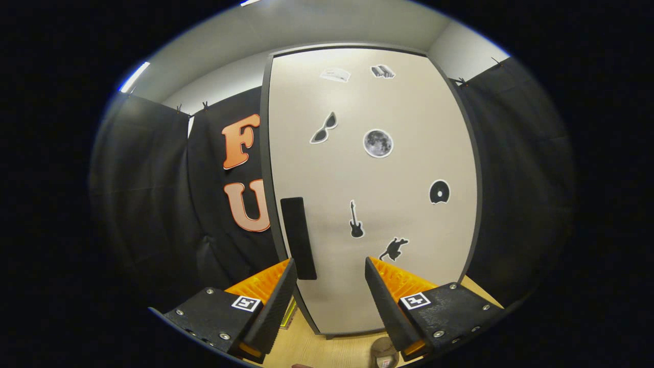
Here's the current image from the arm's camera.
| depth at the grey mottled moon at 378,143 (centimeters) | 22.2 |
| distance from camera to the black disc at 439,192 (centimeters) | 22.2 |
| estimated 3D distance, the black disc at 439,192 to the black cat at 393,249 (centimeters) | 12.3 |
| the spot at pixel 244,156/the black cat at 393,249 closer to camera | black cat at 393,249 |
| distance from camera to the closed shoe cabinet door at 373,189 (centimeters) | 22.6 |
